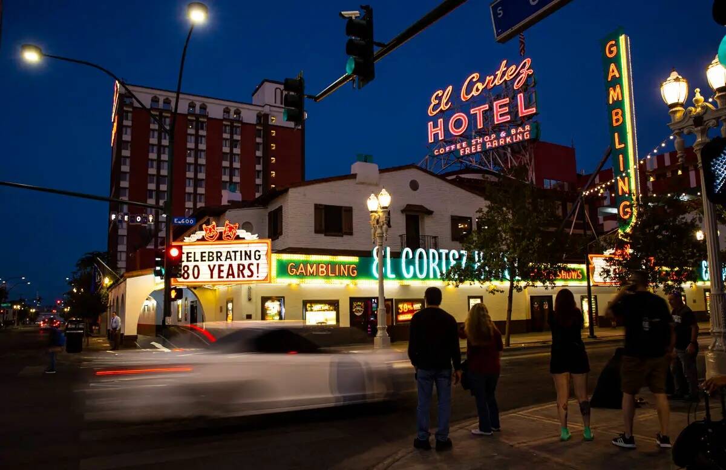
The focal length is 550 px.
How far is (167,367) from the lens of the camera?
8.75 metres

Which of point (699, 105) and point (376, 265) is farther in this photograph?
point (376, 265)

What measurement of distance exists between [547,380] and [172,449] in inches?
368

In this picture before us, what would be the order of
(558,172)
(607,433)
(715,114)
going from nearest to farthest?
(607,433)
(715,114)
(558,172)

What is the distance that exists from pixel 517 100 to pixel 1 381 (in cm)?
4589

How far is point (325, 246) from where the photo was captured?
93.0ft

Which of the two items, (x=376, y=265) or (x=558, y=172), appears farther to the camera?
(x=558, y=172)

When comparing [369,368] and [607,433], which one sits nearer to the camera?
[607,433]

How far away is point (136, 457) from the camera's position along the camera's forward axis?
695cm

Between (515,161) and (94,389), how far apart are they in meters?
48.7

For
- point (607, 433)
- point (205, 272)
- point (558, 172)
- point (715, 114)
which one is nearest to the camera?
point (607, 433)

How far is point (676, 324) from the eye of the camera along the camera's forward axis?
9562 mm

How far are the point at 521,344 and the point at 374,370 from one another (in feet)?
60.5

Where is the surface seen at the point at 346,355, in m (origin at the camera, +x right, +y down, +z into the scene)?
(-0.27, 2.05, 9.32)

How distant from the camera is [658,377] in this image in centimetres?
633

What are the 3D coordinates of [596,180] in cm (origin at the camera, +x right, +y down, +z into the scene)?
(2762, -641, 6506)

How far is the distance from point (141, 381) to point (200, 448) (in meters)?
1.97

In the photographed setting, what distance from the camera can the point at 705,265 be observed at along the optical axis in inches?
1585

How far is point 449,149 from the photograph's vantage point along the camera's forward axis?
54.9 meters

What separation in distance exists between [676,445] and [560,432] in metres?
2.71

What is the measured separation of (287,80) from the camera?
34.8 feet

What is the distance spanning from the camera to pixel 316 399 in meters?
8.96

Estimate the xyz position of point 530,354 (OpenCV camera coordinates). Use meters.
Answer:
(6.50, 4.62, 21.34)
